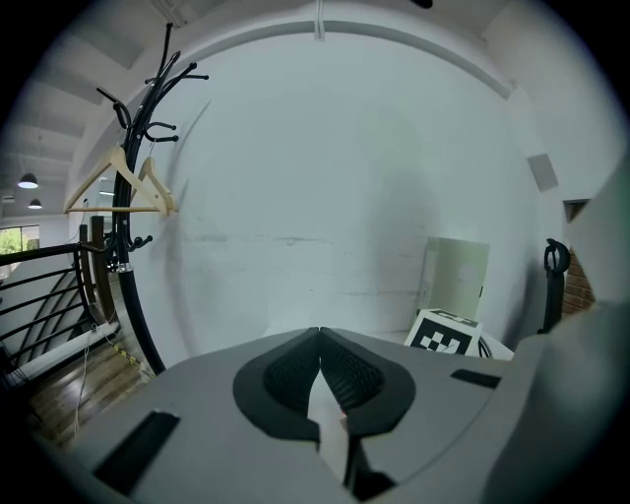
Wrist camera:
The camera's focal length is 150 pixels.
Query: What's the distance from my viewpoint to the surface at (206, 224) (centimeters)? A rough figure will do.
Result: 43
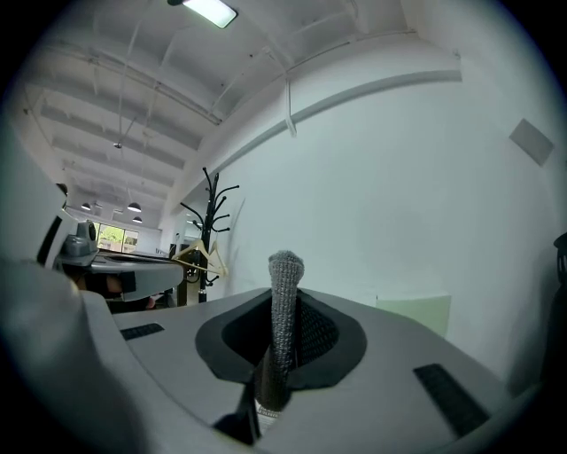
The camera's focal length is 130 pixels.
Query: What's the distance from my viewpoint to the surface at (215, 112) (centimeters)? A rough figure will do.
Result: 176
